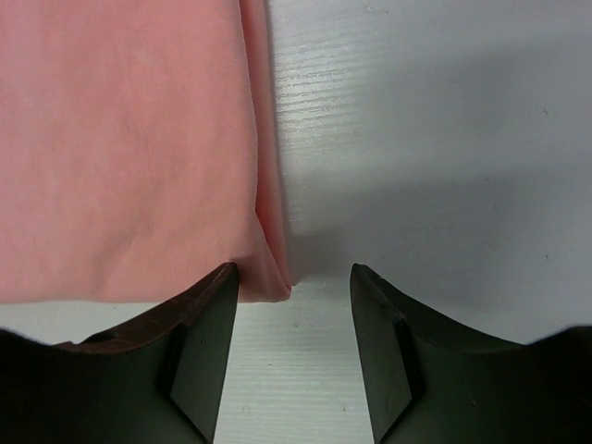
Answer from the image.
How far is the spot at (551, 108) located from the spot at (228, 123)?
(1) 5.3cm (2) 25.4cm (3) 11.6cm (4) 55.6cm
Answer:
(3) 11.6cm
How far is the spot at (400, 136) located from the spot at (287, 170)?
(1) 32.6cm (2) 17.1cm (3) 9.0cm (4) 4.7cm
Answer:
(4) 4.7cm
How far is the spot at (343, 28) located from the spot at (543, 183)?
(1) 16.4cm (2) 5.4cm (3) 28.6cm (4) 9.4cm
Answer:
(4) 9.4cm
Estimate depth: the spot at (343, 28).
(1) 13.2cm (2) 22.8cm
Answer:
(1) 13.2cm
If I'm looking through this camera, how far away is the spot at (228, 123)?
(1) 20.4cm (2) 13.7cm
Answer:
(2) 13.7cm
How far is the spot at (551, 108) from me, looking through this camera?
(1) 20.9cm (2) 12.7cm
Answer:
(2) 12.7cm
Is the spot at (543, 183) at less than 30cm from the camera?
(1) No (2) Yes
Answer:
(2) Yes
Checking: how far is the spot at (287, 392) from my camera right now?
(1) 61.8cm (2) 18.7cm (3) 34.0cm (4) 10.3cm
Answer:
(2) 18.7cm
